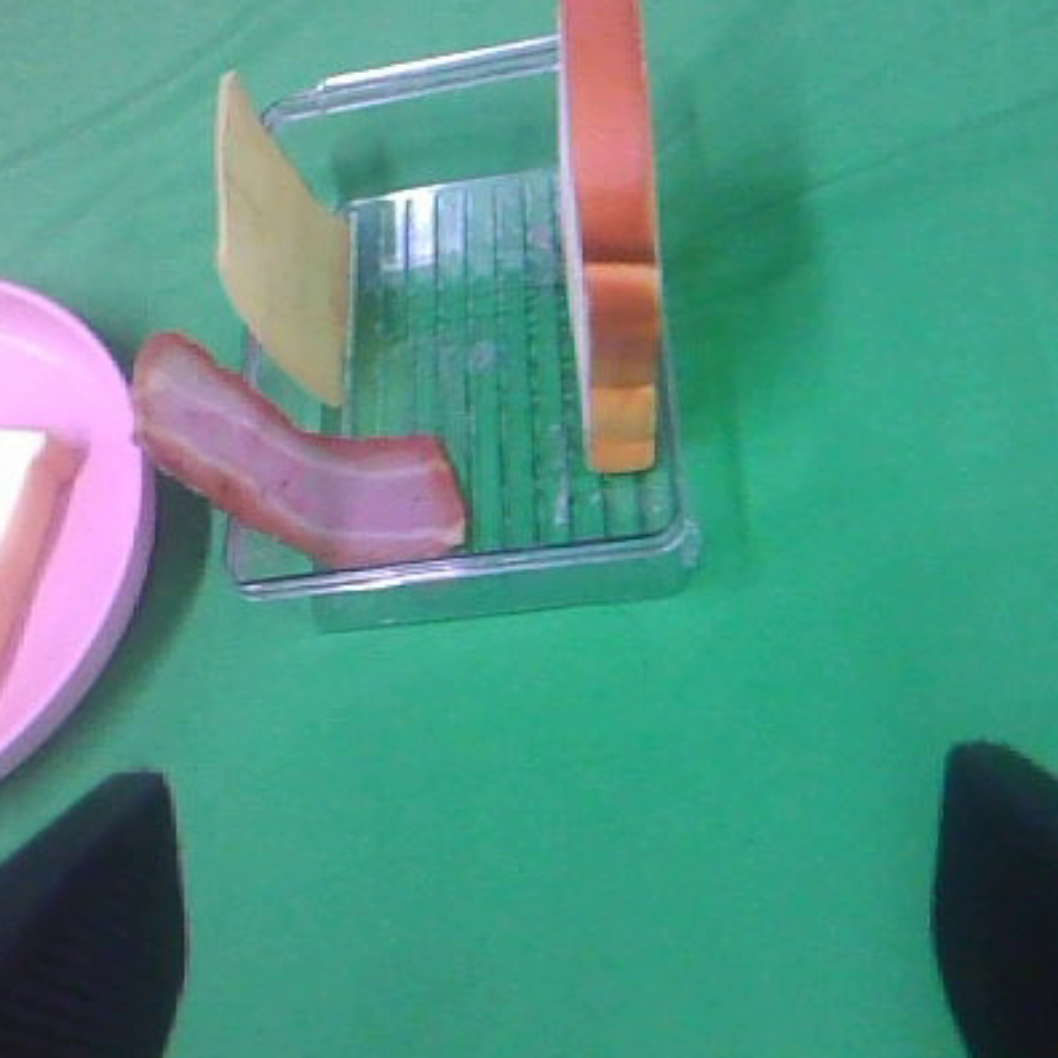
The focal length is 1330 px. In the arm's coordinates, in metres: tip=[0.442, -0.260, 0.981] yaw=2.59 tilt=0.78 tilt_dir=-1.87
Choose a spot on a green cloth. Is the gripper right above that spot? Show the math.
Green cloth: at (559, 888)
Going straight down, the gripper lands at: (746, 980)
Error right in the picture ≈ -0.049 m
Error up in the picture ≈ 0.024 m
Picture right, in the arm's axes = (cos(yaw), sin(yaw)) = (cos(2.59), sin(2.59)) = (-0.852, 0.524)
Picture up, in the arm's axes = (-sin(yaw), cos(yaw)) = (-0.524, -0.852)
Move = error right · picture right + error up · picture up = -0.049 · (-0.852, 0.524) + 0.024 · (-0.524, -0.852) = (0.029, -0.046) m
New position = tip + move = (0.442, -0.260) + (0.029, -0.046) = (0.471, -0.306) m
Distance to move = √(0.029² + (-0.046)²) = 0.054 m
Lined up (within 0.02 m)? 0.054 ≥ 0.02, so no
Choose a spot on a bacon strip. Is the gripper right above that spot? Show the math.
Bacon strip: at (359, 500)
Going straight down, the gripper lands at: (746, 980)
Error right in the picture ≈ -0.111 m
Error up in the picture ≈ 0.142 m
Picture right, in the arm's axes = (cos(yaw), sin(yaw)) = (cos(2.59), sin(2.59)) = (-0.852, 0.524)
Picture up, in the arm's axes = (-sin(yaw), cos(yaw)) = (-0.524, -0.852)
Move = error right · picture right + error up · picture up = -0.111 · (-0.852, 0.524) + 0.142 · (-0.524, -0.852) = (0.020, -0.179) m
New position = tip + move = (0.442, -0.260) + (0.020, -0.179) = (0.462, -0.439) m
Distance to move = √(0.020² + (-0.179)²) = 0.180 m
Lined up (within 0.02 m)? 0.180 ≥ 0.02, so no
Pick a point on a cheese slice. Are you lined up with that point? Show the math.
Cheese slice: at (20, 471)
Going straight down, the gripper lands at: (746, 980)
Error right in the picture ≈ -0.229 m
Error up in the picture ≈ 0.161 m
Picture right, in the arm's axes = (cos(yaw), sin(yaw)) = (cos(2.59), sin(2.59)) = (-0.852, 0.524)
Picture up, in the arm's axes = (-sin(yaw), cos(yaw)) = (-0.524, -0.852)
Move = error right · picture right + error up · picture up = -0.229 · (-0.852, 0.524) + 0.161 · (-0.524, -0.852) = (0.111, -0.257) m
New position = tip + move = (0.442, -0.260) + (0.111, -0.257) = (0.553, -0.517) m
Distance to move = √(0.111² + (-0.257)²) = 0.280 m
Lined up (within 0.02 m)? 0.280 ≥ 0.02, so no
